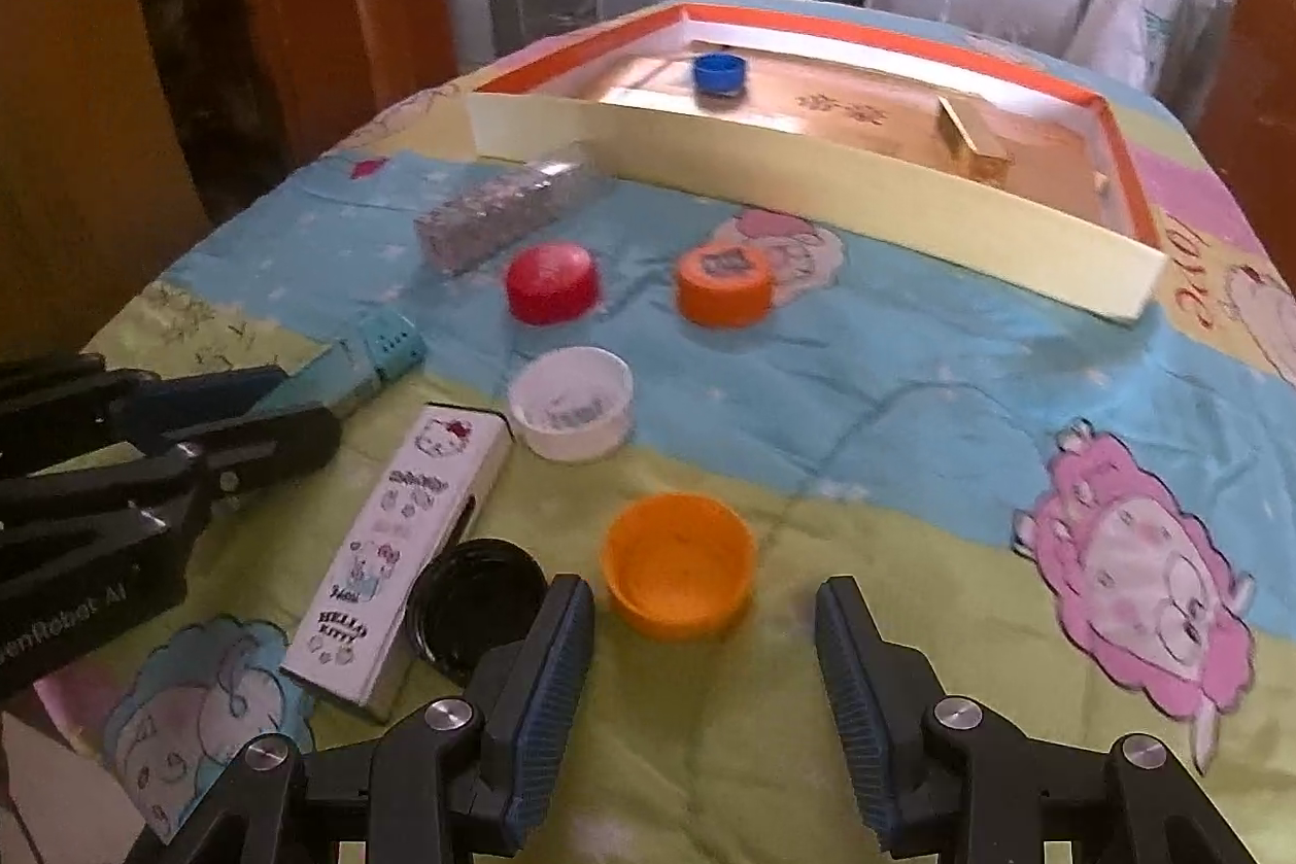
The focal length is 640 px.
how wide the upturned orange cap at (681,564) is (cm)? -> 3.1 cm
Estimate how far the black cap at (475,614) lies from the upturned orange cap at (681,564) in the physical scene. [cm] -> 4.3 cm
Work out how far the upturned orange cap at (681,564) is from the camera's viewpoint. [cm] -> 12.7 cm
